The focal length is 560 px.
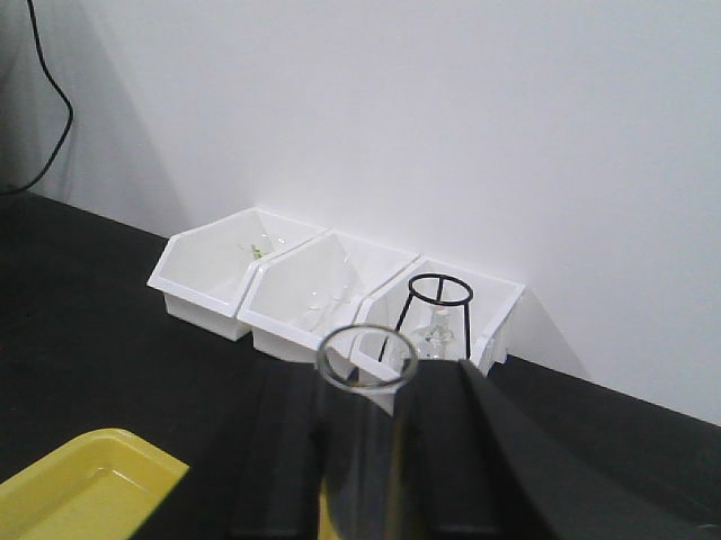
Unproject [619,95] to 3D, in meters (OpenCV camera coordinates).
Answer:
(0.297, -0.184, 0.646)

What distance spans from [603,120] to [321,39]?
0.40m

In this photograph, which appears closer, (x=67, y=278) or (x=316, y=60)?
(x=316, y=60)

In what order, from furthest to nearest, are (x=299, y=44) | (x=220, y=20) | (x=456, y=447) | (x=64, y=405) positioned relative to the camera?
(x=220, y=20) > (x=299, y=44) > (x=64, y=405) > (x=456, y=447)

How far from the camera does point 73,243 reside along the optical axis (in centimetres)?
103.4

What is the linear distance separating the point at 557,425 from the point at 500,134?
37.0cm

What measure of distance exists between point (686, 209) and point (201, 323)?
25.22 inches

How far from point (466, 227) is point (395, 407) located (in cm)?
70.4

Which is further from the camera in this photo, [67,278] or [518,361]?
[67,278]

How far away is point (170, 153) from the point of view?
1.02 meters

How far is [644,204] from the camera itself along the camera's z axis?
2.194 ft

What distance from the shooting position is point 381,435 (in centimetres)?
10.0

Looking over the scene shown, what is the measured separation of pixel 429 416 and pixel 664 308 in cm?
69.9

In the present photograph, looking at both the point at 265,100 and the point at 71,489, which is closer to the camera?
the point at 71,489

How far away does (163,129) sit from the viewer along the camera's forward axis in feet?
3.30

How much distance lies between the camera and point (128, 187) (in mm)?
1101

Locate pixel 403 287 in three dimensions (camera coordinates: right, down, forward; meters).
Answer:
(0.058, 0.045, 0.750)

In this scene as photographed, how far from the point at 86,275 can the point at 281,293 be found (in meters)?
0.36

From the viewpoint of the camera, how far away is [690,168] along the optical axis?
63.5 cm

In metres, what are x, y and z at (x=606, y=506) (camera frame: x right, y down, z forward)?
(0.030, 0.031, 0.069)

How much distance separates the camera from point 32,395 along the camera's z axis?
25.17 inches

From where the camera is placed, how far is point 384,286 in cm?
72.7

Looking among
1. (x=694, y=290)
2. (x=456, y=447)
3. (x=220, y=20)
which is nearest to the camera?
(x=456, y=447)
